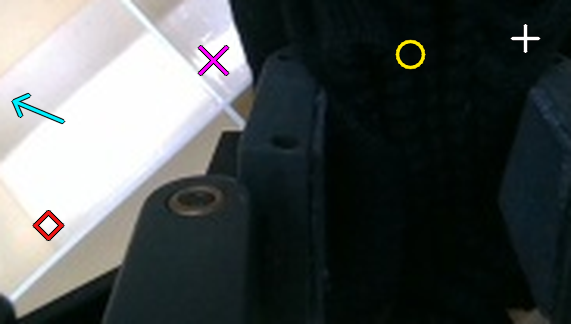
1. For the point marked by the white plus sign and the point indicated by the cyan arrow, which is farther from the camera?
The point indicated by the cyan arrow
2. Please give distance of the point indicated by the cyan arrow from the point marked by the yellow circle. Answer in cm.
13.0 centimeters
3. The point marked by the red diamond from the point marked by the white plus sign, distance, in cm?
13.2 centimeters
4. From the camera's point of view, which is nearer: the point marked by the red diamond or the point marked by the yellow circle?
The point marked by the yellow circle
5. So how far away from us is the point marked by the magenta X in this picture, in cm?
17.4 centimeters
